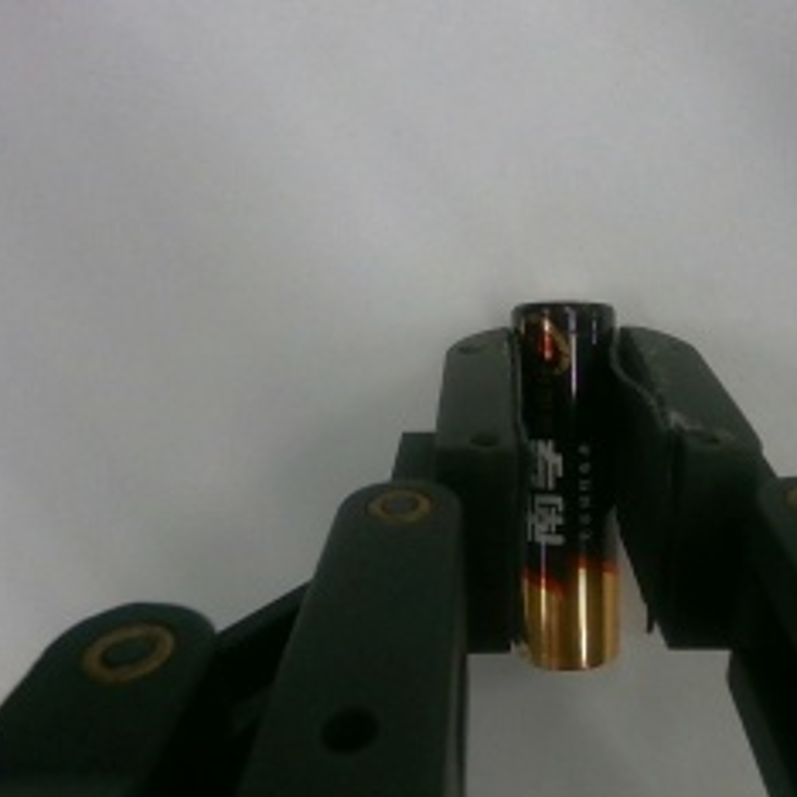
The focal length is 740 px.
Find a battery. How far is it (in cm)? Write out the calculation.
Location: (563, 332)
Endpoints: (563, 304), (567, 668)
Apparent size = √((567 - 563)² + (668 - 304)²) = 364 px
True size ≈ 4.6 cm
Distance = focal length · true size / apparent size = 740 · 4.6 / 364 = 9.4 cm
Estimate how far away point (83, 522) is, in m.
0.11
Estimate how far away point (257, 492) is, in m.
0.11
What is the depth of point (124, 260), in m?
0.11
